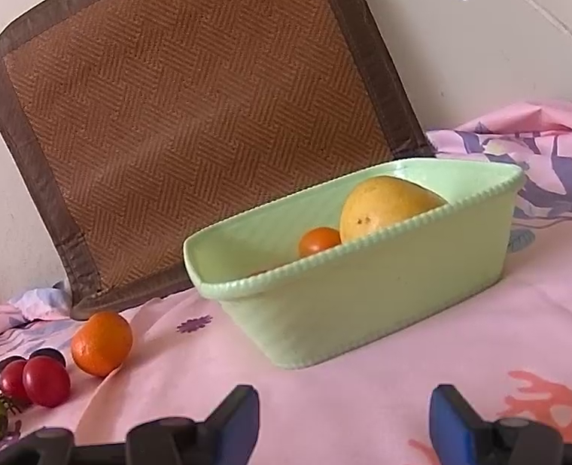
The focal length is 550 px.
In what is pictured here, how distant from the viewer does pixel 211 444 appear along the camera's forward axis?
0.097m

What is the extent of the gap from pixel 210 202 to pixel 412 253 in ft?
1.100

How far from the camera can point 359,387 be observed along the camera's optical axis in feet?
0.746

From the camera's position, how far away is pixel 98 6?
504mm

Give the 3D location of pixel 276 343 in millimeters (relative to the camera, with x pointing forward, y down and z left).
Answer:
(250, 50, 5)

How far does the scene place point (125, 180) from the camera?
545mm

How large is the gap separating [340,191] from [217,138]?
0.179 meters

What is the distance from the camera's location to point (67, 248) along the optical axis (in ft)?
1.859

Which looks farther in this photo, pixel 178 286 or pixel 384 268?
pixel 178 286

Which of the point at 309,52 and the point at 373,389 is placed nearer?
the point at 373,389

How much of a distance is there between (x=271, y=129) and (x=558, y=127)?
0.289 meters

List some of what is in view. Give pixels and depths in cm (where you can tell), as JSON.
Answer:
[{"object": "small orange tomato", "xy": [320, 241]}, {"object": "yellow fruit", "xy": [381, 210]}, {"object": "basket", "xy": [354, 293], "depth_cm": 24.4}]

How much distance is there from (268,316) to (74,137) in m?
0.389

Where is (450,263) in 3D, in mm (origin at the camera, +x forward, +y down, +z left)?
(255, 14, -77)

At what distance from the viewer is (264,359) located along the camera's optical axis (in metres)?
0.279

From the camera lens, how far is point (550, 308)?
9.02 inches

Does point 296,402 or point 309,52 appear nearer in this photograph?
point 296,402

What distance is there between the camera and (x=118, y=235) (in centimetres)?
56.0
